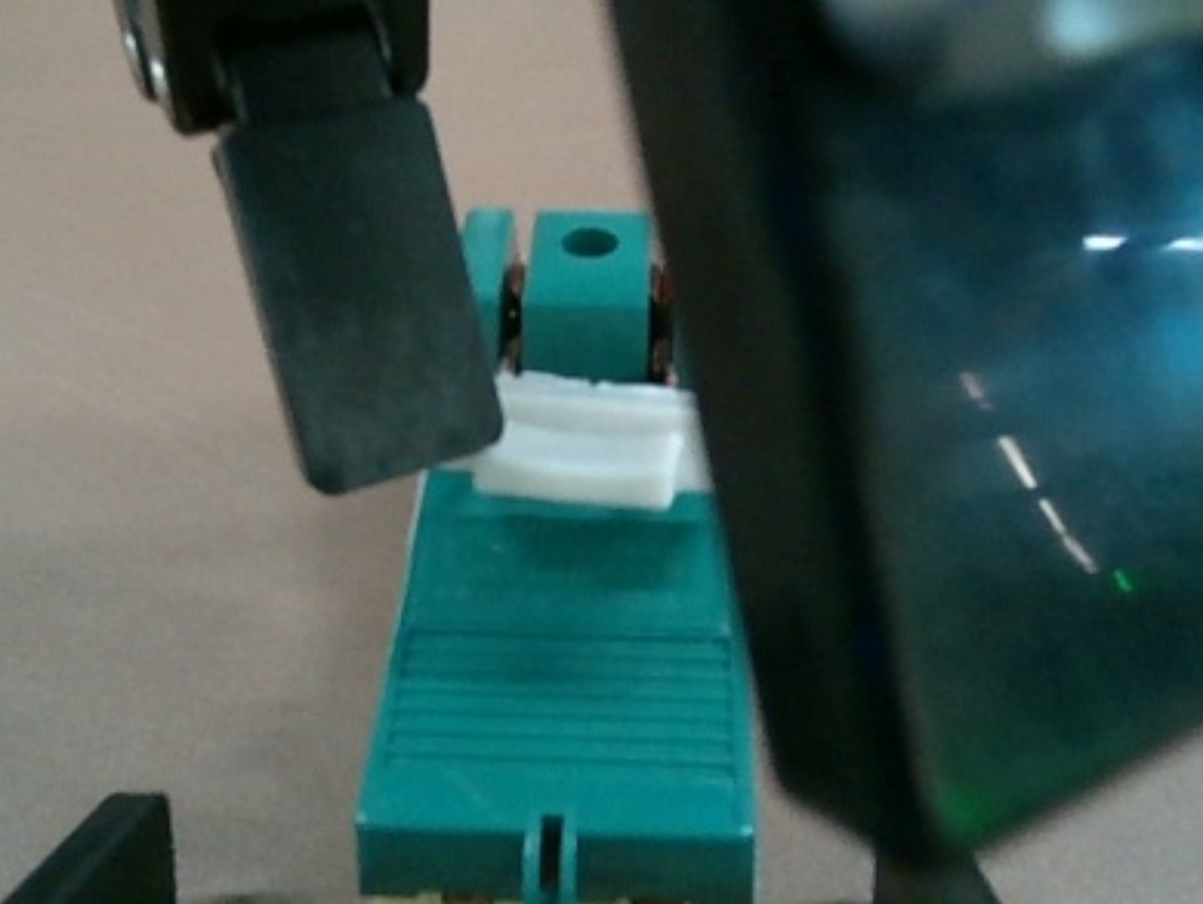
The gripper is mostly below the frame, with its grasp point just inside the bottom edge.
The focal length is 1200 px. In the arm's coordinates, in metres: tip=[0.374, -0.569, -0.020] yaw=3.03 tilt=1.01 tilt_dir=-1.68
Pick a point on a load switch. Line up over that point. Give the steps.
Load switch: at (559, 695)
Where the gripper would land: (523, 866)
Gap right in the image ≈ 0.006 m
Gap up in the image ≈ -0.001 m
Image right, in the arm's axes = (cos(yaw), sin(yaw)) = (cos(3.03), sin(3.03)) = (-0.994, 0.111)
Image up, in the arm's axes = (-sin(yaw), cos(yaw)) = (-0.111, -0.994)
Move = gap right * image right + gap up * image up = 0.006 * (-0.994, 0.111) + (-0.001) * (-0.111, -0.994) = (-0.006, 0.002) m
Target = tip + move = (0.374, -0.569) + (-0.006, 0.002) = (0.368, -0.567) m
Length of the move = sqrt((-0.006)^2 + 0.002^2) = 0.006 m
Lined up to begin with (within 0.02 m)? 0.006 < 0.02, so yes
